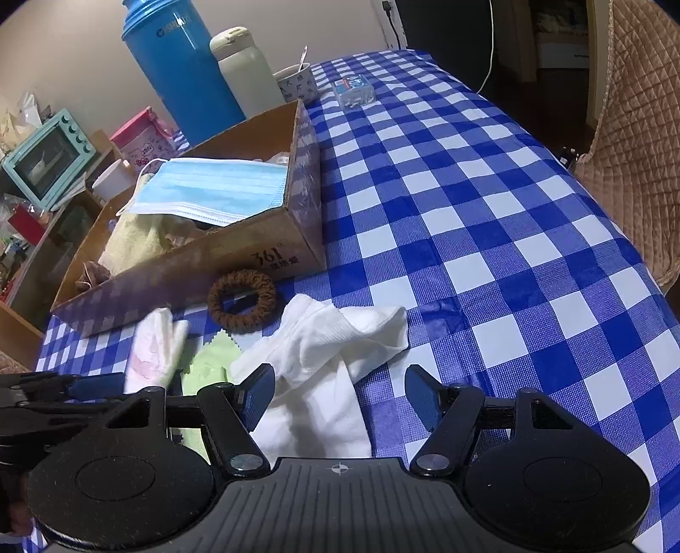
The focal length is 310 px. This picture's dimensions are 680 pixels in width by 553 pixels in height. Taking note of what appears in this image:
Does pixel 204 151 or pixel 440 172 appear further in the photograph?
pixel 204 151

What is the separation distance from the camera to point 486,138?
280 mm

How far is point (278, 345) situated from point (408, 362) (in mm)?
75

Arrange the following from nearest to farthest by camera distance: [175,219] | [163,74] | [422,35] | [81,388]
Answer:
[81,388] → [175,219] → [163,74] → [422,35]

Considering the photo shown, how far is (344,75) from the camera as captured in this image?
53.1 centimetres

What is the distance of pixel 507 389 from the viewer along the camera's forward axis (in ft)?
0.496

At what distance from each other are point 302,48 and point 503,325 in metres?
1.182

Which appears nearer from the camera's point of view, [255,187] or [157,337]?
[157,337]

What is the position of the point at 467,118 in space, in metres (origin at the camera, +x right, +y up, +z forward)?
(0.152, 0.209, 0.313)

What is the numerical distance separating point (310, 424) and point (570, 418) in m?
0.128

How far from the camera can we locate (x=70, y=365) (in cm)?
29.6

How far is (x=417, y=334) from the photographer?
18.8 cm

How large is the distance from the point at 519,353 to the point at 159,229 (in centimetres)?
32.8

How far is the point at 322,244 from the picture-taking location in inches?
9.94

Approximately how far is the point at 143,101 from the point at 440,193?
4.295ft

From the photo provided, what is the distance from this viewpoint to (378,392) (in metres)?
0.176

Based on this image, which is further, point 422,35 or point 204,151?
point 422,35

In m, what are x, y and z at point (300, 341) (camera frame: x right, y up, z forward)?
(-0.020, -0.024, 0.159)

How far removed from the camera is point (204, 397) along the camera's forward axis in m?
0.087

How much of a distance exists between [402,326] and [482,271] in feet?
0.225

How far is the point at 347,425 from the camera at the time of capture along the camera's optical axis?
0.156 metres

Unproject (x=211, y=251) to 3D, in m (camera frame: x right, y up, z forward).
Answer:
(-0.092, 0.031, 0.214)

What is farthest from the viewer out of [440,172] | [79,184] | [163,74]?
[79,184]
